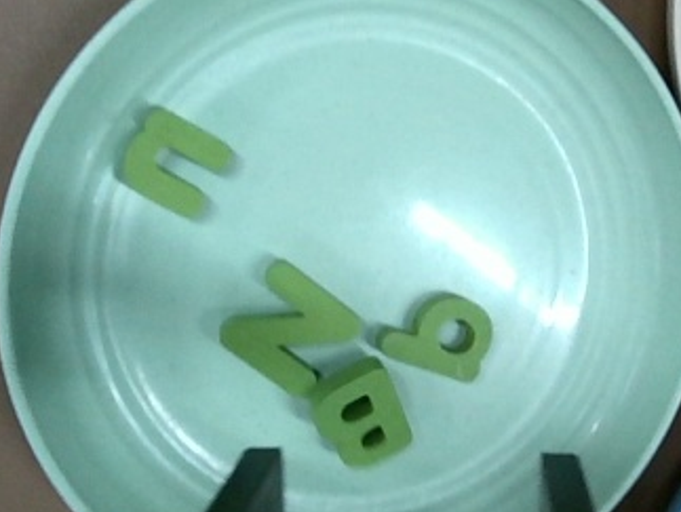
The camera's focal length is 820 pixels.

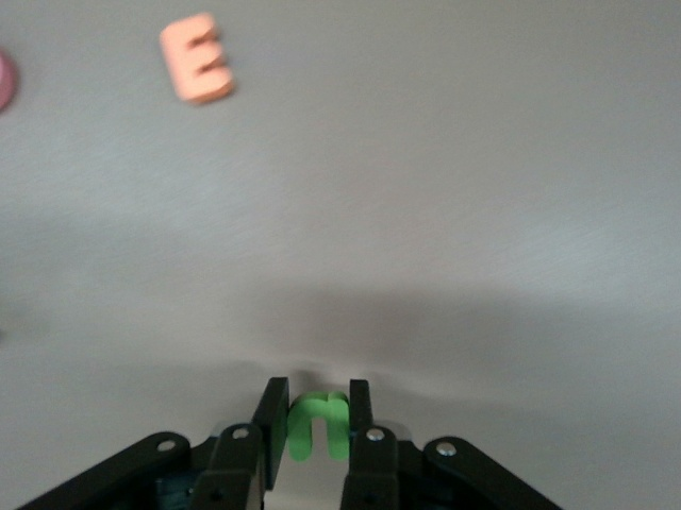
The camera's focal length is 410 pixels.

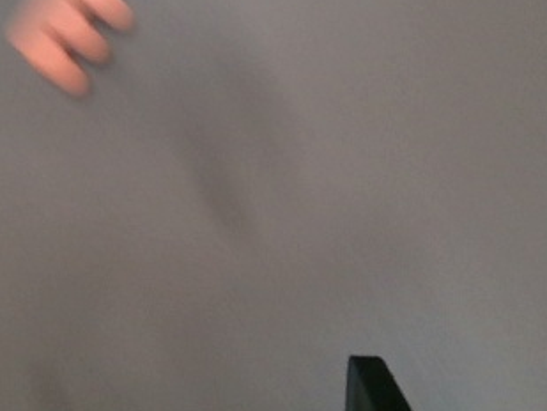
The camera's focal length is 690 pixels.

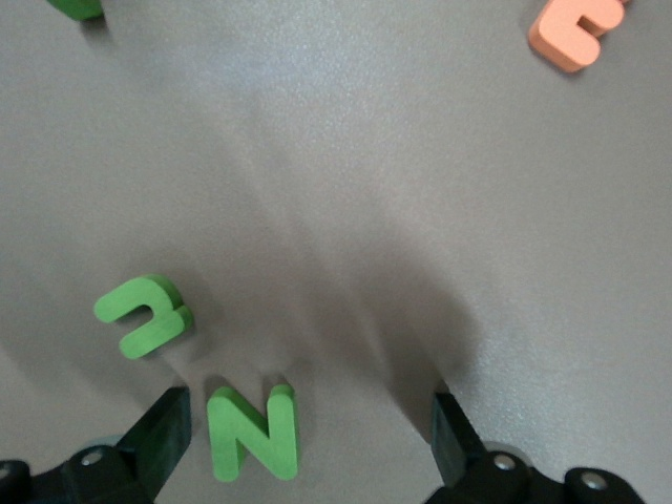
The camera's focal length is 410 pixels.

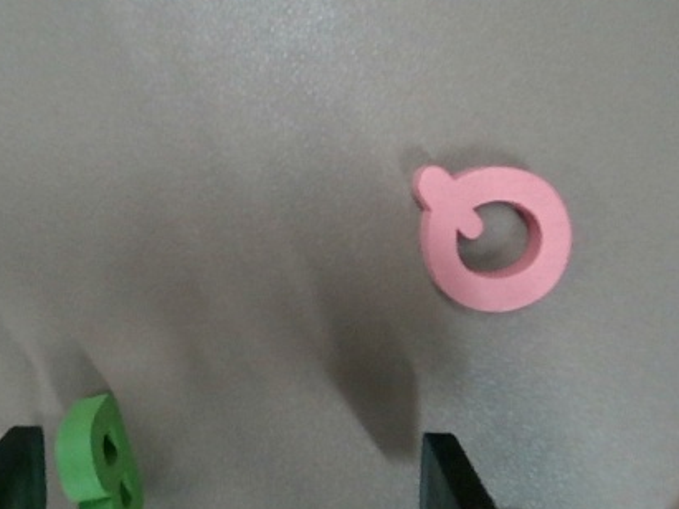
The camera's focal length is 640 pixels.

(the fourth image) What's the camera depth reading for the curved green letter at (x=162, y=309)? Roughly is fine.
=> 0.13 m
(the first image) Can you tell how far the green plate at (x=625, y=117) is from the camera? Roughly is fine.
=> 0.24 m
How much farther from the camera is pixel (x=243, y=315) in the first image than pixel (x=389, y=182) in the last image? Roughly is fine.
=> 0.09 m
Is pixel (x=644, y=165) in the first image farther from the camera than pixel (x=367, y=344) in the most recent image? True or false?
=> True
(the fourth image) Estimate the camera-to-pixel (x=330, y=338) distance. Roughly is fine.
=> 0.14 m
